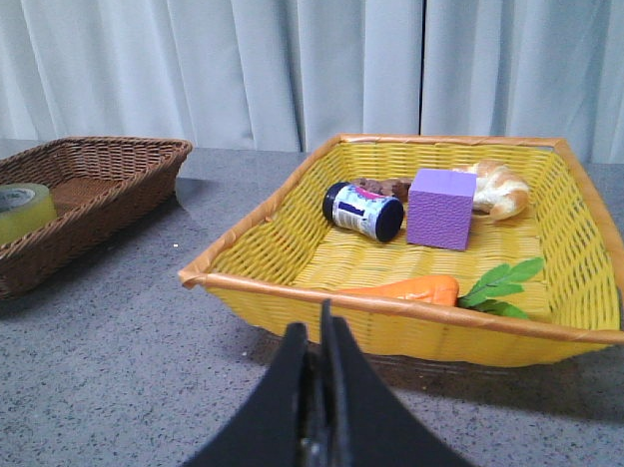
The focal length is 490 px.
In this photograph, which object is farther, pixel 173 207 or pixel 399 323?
pixel 173 207

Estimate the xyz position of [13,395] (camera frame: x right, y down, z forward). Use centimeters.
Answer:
(-21.6, 11.7, 36.0)

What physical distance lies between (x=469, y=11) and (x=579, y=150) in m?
0.250

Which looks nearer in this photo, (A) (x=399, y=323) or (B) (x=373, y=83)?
(A) (x=399, y=323)

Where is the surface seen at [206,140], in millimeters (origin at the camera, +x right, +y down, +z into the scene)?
(-189, -167, 876)

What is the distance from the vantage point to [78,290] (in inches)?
18.86

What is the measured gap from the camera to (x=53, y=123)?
96.9 cm

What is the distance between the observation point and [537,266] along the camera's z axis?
345mm

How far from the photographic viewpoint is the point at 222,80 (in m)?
0.807

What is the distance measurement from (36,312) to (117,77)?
0.567m

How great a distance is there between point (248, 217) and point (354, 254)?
11.8 cm

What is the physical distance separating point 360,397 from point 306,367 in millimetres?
15

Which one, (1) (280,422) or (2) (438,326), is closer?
(1) (280,422)

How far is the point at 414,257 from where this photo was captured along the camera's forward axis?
0.486 meters

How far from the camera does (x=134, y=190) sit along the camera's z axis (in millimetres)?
564

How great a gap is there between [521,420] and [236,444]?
0.299m

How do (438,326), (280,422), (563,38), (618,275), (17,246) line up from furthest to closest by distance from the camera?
(563,38), (17,246), (618,275), (438,326), (280,422)

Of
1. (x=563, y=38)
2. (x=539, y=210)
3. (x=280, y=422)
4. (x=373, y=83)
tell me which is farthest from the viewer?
(x=373, y=83)

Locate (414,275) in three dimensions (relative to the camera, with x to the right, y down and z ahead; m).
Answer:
(0.095, 0.039, 0.455)

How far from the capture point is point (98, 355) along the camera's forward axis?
39.4 centimetres

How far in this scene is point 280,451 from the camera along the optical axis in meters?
0.066

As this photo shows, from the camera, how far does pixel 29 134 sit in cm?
100.1

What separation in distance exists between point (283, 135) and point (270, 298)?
0.542m
